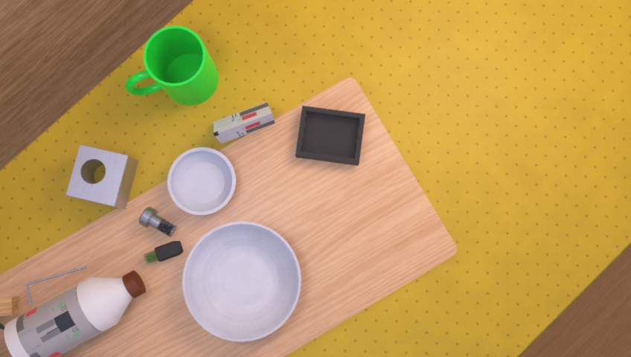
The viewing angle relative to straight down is 7 deg.
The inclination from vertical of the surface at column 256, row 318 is 54 deg.
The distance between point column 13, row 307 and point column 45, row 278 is 4.8 cm.
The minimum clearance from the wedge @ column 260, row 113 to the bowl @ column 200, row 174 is 1.2 cm.
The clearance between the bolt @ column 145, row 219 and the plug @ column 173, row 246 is 0.6 cm.
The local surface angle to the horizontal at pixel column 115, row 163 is 0 deg.
